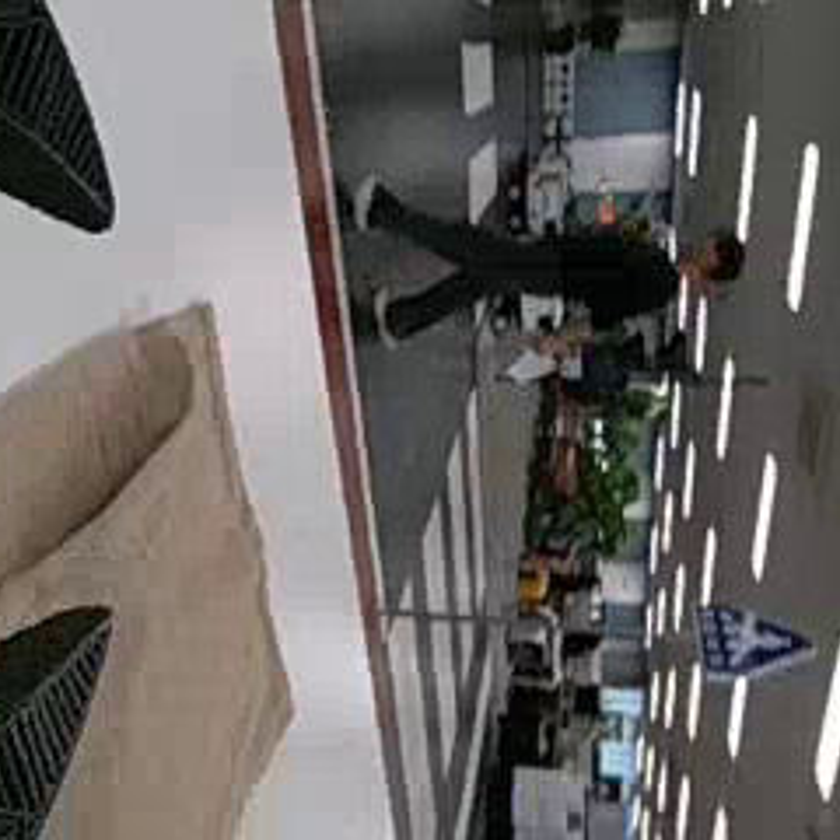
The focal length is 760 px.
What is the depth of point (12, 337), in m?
0.30
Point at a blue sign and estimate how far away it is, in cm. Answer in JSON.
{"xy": [750, 645], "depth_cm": 326.0}
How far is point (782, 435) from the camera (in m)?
6.48
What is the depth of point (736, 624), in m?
3.40
